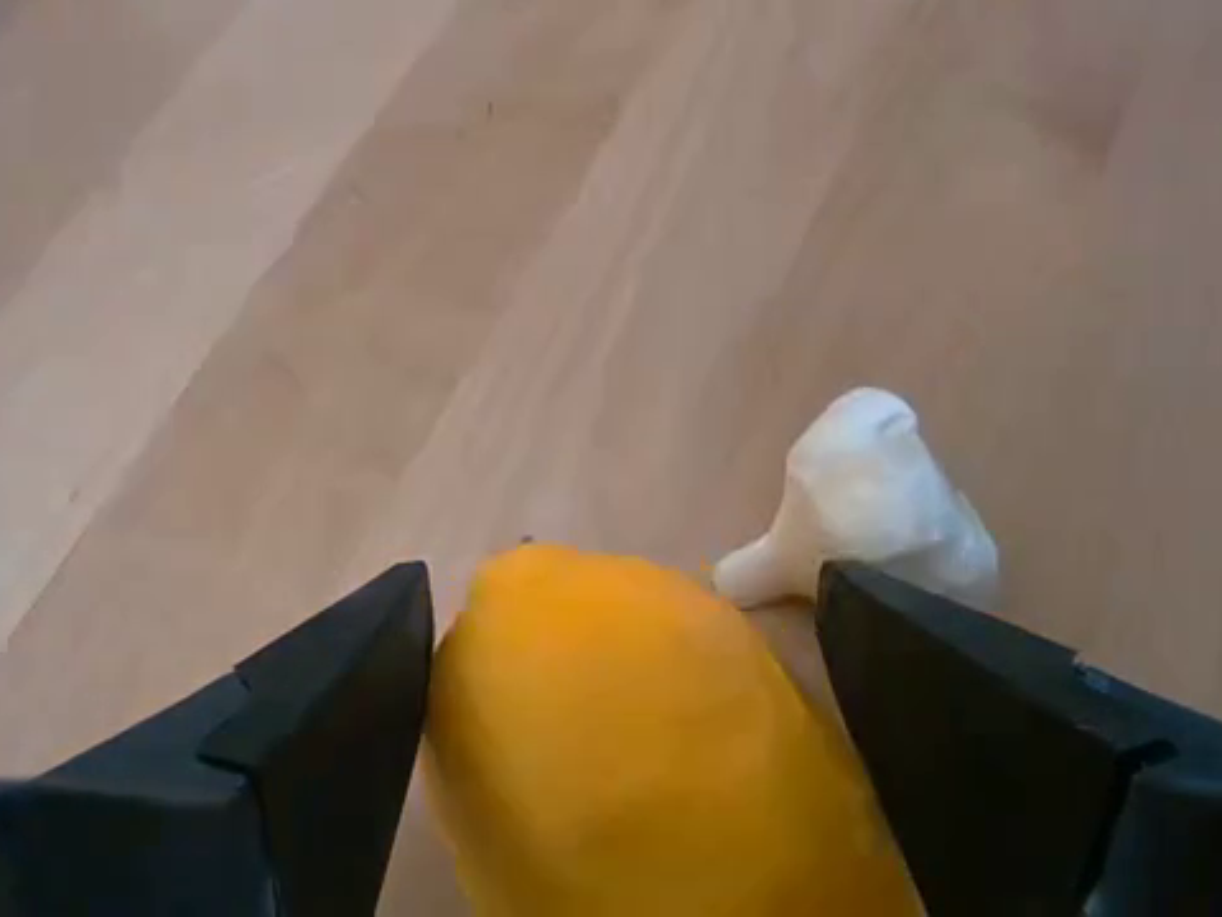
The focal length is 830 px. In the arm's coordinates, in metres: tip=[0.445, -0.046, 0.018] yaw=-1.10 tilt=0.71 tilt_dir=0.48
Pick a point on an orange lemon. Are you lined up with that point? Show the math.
Orange lemon: at (653, 739)
Going straight down, the gripper lands at: (620, 610)
Gap right in the image ≈ 0.003 m
Gap up in the image ≈ -0.017 m
Image right, in the arm's axes = (cos(yaw), sin(yaw)) = (cos(-1.10), sin(-1.10)) = (0.454, -0.891)
Image up, in the arm's axes = (-sin(yaw), cos(yaw)) = (0.891, 0.454)
Move = gap right × image right + gap up × image up = 0.003 × (0.454, -0.891) + (-0.017) × (0.891, 0.454) = (-0.014, -0.010) m
Target = tip + move = (0.445, -0.046) + (-0.014, -0.010) = (0.431, -0.056) m
Distance to move = √((-0.014)² + (-0.010)²) = 0.017 m
Lined up (within 0.02 m)? 0.017 < 0.02, so yes
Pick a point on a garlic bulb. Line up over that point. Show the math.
Garlic bulb: at (871, 500)
Going straight down, the gripper lands at: (620, 610)
Gap right in the image ≈ 0.035 m
Gap up in the image ≈ 0.014 m
Image right, in the arm's axes = (cos(yaw), sin(yaw)) = (cos(-1.10), sin(-1.10)) = (0.454, -0.891)
Image up, in the arm's axes = (-sin(yaw), cos(yaw)) = (0.891, 0.454)
Move = gap right × image right + gap up × image up = 0.035 × (0.454, -0.891) + 0.014 × (0.891, 0.454) = (0.028, -0.025) m
Target = tip + move = (0.445, -0.046) + (0.028, -0.025) = (0.473, -0.071) m
Distance to move = √(0.028² + (-0.025)²) = 0.038 m
Lined up before moving (within 0.02 m)? 0.038 ≥ 0.02, so no
